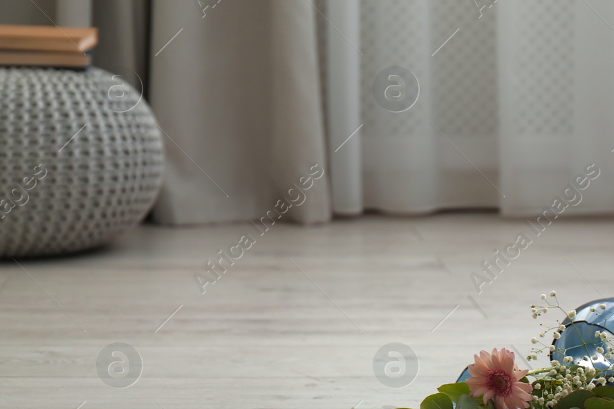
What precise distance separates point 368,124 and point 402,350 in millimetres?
1162

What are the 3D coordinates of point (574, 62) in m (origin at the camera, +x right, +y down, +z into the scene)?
(0.58, -0.31, 2.25)

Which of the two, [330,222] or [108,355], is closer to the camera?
[108,355]

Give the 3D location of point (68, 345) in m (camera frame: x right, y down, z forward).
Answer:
(-0.29, 0.17, 1.23)

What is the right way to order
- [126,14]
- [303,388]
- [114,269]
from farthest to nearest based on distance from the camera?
[126,14], [114,269], [303,388]

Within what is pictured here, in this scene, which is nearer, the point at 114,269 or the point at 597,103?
the point at 114,269

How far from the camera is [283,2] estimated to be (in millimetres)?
2141

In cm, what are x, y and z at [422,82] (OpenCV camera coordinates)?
(26, -27, 228)

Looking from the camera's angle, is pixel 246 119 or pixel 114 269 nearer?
pixel 114 269

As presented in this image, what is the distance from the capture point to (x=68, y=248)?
180 cm

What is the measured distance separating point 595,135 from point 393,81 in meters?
0.45

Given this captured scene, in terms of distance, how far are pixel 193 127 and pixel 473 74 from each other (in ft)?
2.13

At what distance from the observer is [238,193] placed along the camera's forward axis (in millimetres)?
2264

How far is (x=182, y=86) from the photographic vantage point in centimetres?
219

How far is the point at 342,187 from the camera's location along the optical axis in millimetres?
2256

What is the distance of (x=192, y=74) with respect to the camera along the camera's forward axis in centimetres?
220

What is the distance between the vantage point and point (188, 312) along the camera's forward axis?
140cm

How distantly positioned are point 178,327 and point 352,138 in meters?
1.01

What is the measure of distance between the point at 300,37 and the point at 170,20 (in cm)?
28

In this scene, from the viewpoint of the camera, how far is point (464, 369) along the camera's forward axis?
3.61 ft

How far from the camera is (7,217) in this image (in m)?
1.70

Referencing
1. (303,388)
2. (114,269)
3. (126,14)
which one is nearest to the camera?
(303,388)

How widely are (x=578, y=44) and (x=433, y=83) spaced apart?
0.32m
